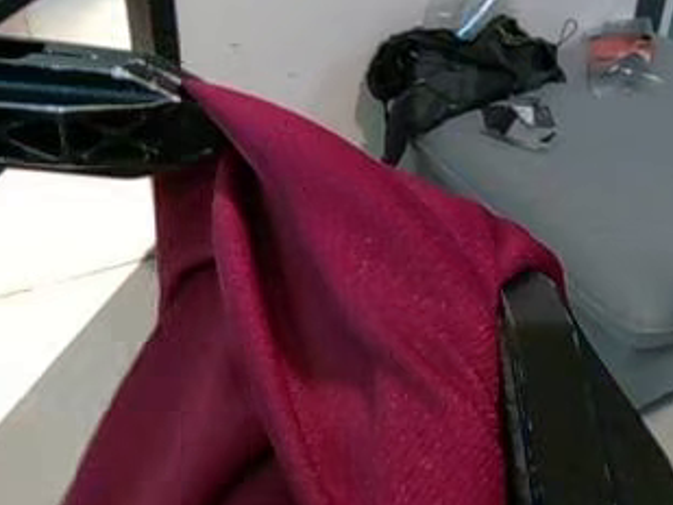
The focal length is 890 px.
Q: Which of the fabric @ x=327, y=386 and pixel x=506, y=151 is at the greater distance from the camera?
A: Pixel x=506, y=151.
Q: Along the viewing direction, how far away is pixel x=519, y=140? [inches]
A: 42.7 inches.
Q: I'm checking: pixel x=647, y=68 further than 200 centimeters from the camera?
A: No.
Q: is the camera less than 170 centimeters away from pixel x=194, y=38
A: Yes.
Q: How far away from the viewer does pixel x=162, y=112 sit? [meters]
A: 0.168 meters.
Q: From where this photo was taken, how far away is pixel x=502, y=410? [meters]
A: 0.074 meters.
